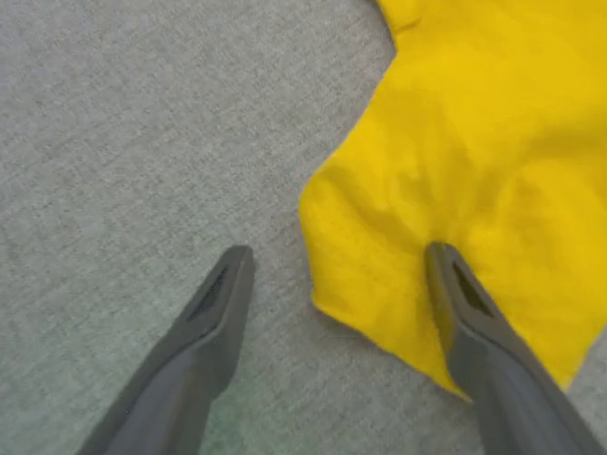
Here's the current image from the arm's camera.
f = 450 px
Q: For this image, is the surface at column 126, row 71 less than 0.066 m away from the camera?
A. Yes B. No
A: B. No
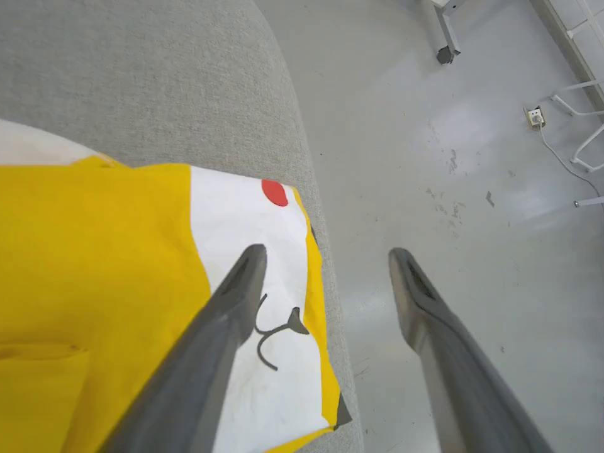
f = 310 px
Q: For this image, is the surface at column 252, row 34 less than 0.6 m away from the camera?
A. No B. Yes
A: B. Yes
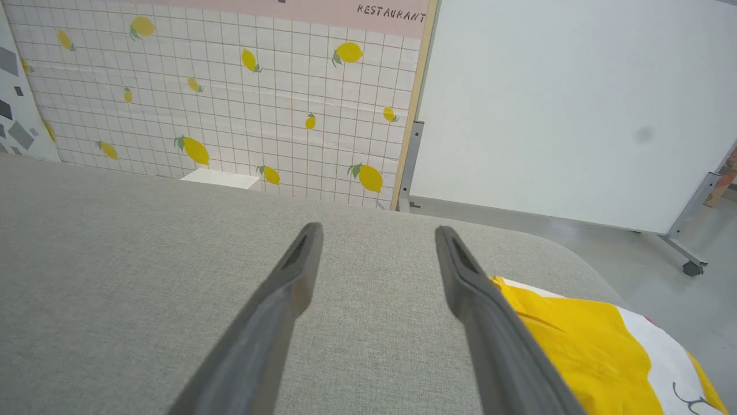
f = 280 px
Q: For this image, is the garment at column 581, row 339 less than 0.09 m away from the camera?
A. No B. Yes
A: A. No
